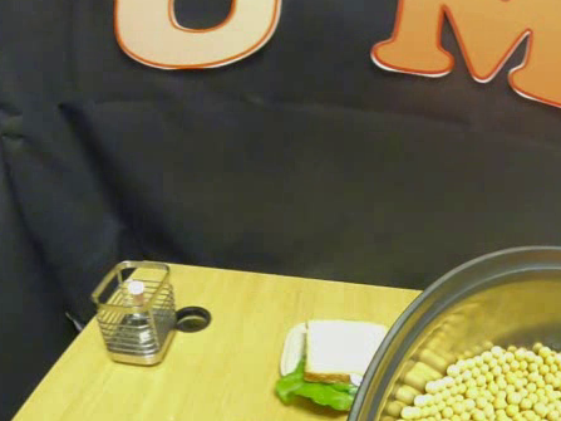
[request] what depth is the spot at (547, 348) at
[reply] Maybe 7.3 inches.
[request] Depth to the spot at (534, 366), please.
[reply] Roughly 6.8 inches.
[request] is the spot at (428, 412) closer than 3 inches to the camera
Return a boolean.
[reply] false
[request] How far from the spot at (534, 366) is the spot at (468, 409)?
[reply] About 2.3 inches apart.
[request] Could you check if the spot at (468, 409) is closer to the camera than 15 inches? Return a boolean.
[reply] true
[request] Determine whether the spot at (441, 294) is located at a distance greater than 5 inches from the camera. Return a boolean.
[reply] true
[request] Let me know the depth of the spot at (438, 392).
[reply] 6.3 inches, roughly.
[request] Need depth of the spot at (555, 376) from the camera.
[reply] Its depth is about 6.6 inches.
